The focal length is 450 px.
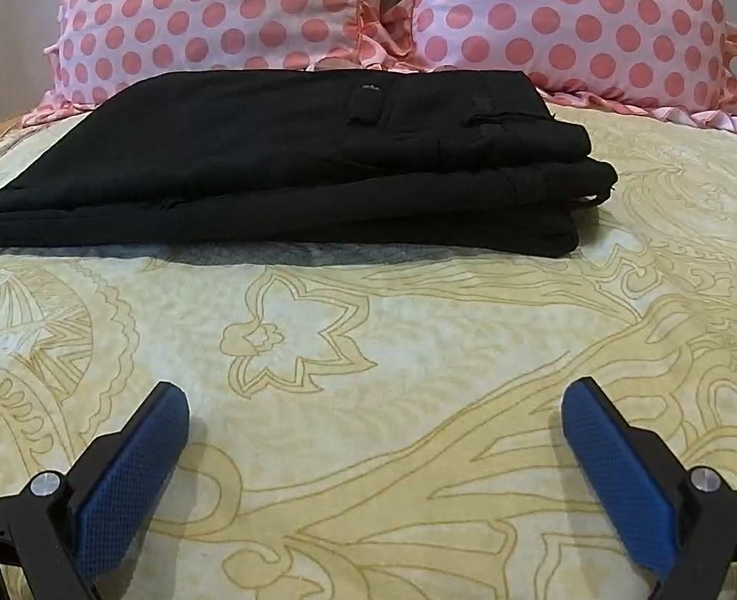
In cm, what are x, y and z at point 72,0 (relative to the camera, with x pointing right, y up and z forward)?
(-38.9, 37.4, 38.8)

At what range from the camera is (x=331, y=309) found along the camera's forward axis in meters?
0.151

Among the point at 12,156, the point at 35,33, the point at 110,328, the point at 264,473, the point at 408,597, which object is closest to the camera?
the point at 408,597

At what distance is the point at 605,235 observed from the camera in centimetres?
17.9

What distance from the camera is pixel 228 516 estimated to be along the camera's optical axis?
0.304 ft

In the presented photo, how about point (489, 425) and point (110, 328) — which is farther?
point (110, 328)

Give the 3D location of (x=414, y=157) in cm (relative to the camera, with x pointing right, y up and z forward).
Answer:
(1.7, 5.4, 16.4)

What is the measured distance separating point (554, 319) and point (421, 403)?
57 millimetres

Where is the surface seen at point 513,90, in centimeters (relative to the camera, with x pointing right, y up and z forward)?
(9.5, 13.6, 26.1)

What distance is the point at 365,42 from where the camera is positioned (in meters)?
0.410

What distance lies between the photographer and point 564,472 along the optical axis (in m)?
0.098

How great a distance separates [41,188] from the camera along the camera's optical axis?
184 mm

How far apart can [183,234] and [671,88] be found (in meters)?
0.471

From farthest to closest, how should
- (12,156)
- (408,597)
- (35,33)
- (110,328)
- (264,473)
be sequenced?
(35,33)
(12,156)
(110,328)
(264,473)
(408,597)

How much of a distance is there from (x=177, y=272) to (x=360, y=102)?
0.505ft

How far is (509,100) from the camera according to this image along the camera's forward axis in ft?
0.802

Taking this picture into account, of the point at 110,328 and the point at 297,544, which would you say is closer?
the point at 297,544

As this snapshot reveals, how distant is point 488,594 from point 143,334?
0.130 metres

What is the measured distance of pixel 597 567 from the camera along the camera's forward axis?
0.251 feet

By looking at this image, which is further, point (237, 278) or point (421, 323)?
point (237, 278)

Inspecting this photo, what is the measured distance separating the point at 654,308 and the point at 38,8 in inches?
34.34

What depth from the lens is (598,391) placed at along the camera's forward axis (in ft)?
0.318

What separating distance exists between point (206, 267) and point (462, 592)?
145 mm
